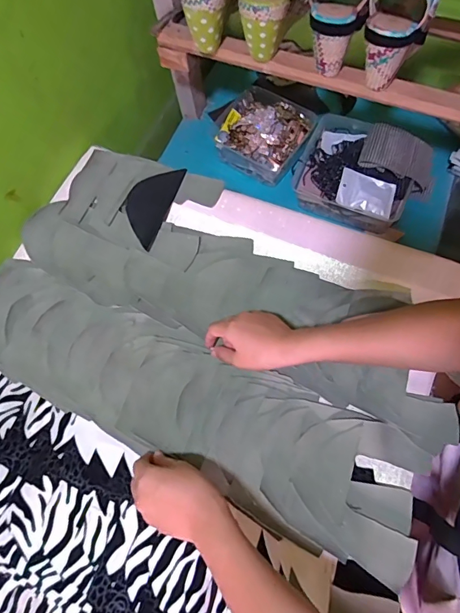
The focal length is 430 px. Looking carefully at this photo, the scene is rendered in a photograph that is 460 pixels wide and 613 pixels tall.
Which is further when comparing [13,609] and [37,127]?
[37,127]

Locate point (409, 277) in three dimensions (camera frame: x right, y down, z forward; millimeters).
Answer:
(253, -43, 578)

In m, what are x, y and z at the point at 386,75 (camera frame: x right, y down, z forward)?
(0.211, -0.310, 0.529)

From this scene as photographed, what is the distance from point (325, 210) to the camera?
0.748 metres

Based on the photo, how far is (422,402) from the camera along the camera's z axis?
537 millimetres

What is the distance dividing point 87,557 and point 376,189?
0.659 meters

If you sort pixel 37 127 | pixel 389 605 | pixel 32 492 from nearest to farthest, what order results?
1. pixel 389 605
2. pixel 32 492
3. pixel 37 127

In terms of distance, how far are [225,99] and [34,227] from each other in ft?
1.641

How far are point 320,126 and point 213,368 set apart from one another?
52.4cm

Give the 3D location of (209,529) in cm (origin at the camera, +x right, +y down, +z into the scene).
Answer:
(-1.5, 19.8, 41.0)

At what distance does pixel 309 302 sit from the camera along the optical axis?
58.6cm

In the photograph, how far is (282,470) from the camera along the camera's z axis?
1.694ft

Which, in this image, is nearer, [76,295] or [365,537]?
[365,537]

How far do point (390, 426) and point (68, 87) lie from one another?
0.644 m

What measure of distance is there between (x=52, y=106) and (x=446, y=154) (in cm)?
70.0

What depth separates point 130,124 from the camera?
2.584 ft

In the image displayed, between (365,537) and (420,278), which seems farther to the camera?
(420,278)

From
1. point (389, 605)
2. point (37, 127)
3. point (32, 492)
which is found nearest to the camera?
point (389, 605)

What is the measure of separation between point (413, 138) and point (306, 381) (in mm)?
511

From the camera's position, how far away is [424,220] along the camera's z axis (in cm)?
74.8

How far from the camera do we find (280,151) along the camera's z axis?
76.5 centimetres

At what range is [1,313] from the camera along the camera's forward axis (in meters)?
0.606

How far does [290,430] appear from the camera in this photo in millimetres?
534
